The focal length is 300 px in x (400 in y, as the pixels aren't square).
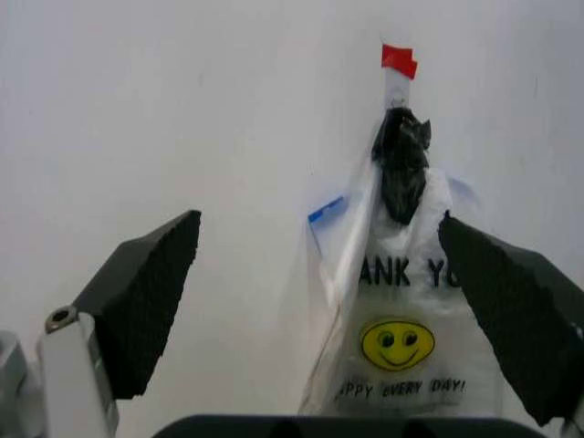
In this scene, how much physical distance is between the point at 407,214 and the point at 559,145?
1.299 ft

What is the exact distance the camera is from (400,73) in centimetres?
52.3

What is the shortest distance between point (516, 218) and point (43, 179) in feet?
2.840

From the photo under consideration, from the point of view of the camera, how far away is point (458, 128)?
55.7 centimetres

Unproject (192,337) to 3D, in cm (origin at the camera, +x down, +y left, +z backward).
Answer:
(15.7, 17.4, -53.1)

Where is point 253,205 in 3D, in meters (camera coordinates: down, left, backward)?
(-0.019, 0.064, -0.517)

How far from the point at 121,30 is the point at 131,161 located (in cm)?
14.8

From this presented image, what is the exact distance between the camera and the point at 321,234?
53.6 centimetres

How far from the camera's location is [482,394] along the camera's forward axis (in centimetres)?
46.9

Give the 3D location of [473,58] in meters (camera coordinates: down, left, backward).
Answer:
(-0.223, -0.336, -0.541)

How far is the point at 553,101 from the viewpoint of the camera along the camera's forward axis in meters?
0.581

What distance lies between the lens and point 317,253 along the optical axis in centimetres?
54.4

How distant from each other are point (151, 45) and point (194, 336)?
36.9cm

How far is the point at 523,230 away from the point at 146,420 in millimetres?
794

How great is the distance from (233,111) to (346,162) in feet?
0.680

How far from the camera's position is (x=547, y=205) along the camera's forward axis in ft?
2.015

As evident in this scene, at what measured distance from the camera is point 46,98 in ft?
1.458

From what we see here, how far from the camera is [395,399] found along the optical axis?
453mm
